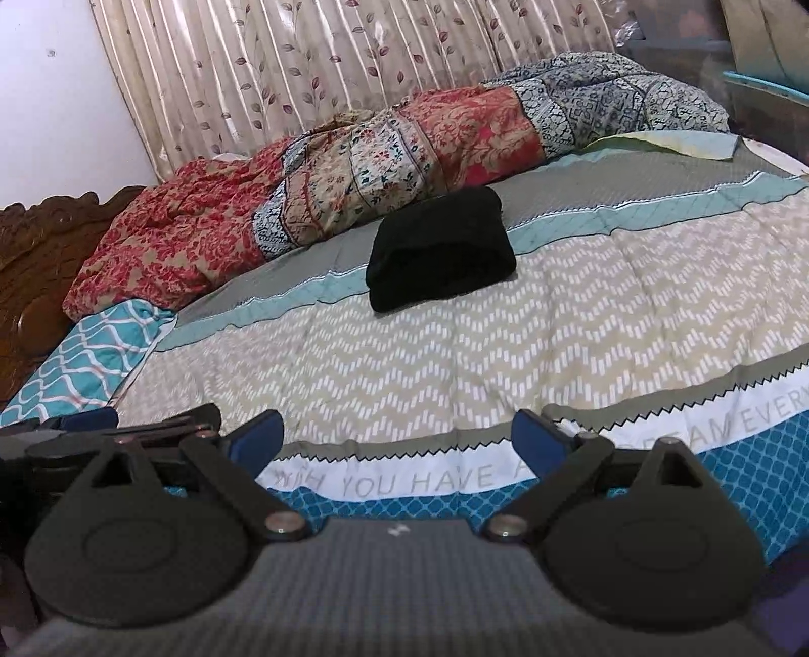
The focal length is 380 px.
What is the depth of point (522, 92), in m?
0.682
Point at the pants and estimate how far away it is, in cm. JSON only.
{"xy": [440, 253], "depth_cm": 45.4}
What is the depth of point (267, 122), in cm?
125.1
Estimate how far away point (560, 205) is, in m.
0.539
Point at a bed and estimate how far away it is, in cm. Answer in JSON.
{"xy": [505, 354], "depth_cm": 35.2}
